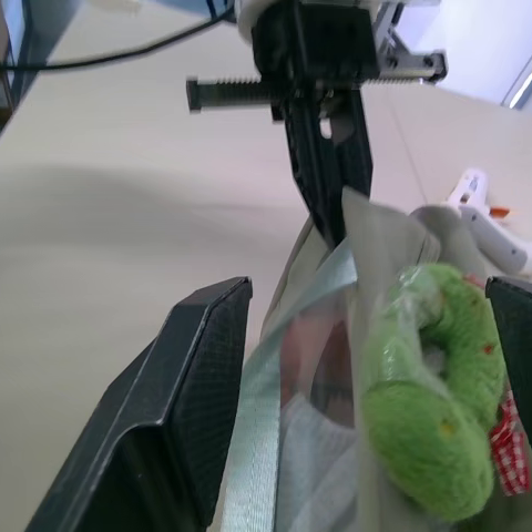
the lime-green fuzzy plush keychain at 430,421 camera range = 9.7 cm
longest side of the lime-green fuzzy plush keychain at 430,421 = 6.7 cm
